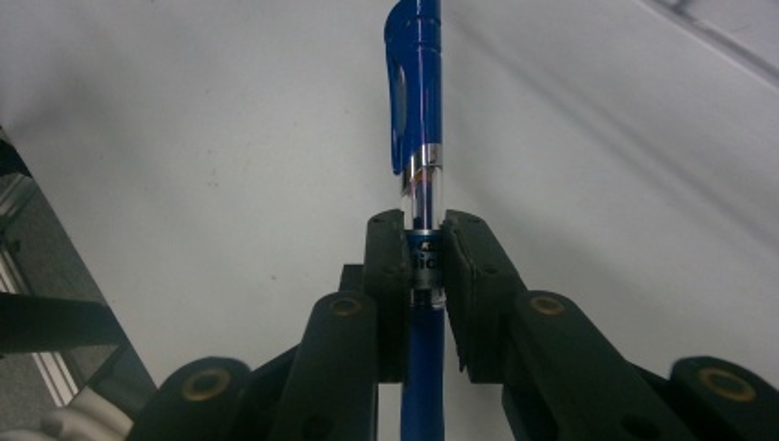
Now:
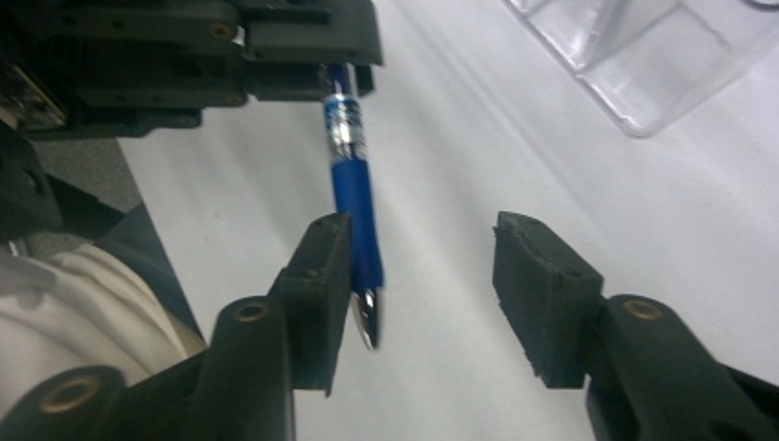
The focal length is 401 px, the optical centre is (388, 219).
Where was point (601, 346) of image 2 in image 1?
on the gripper
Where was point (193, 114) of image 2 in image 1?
moved
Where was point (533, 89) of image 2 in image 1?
[723, 128]
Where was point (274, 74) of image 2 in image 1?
moved
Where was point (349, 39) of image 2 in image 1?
moved
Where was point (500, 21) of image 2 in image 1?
[637, 24]
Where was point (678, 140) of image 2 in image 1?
out of view
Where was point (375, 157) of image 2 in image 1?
hidden
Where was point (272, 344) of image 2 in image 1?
on the gripper
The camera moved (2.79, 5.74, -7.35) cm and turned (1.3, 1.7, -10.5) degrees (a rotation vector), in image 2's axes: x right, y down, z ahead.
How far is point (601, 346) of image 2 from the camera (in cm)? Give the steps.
Same point in image 1: it moves with the camera, so can't triangulate
Depth ≈ 6.7 cm
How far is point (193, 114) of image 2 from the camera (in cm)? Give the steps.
Same point in image 1: it moved, so can't triangulate
Depth ≈ 14.1 cm
